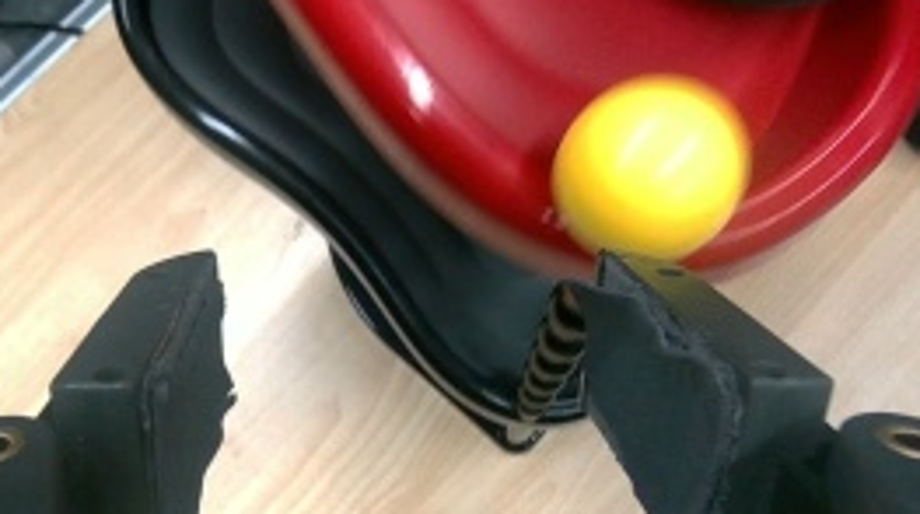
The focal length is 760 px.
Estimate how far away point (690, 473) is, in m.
0.082
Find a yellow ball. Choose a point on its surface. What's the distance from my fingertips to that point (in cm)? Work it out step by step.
Where the fingertips would meet: pixel (387, 292), depth: about 10.8 cm
Yellow ball: pixel (655, 145), depth: about 12.1 cm
Forward = object depth - fingertip depth = 12.1 - 10.8 = 1.3 cm
Right of the fingertips: about 4.3 cm
Down from the fingertips: about -2.4 cm
Straight-line distance = sqrt(forward^2 + right^2 + down^2) = sqrt(1.3^2 + 4.3^2 + (-2.4)^2) = 5.1 cm
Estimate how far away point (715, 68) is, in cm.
16.0
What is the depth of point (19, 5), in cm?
144.1
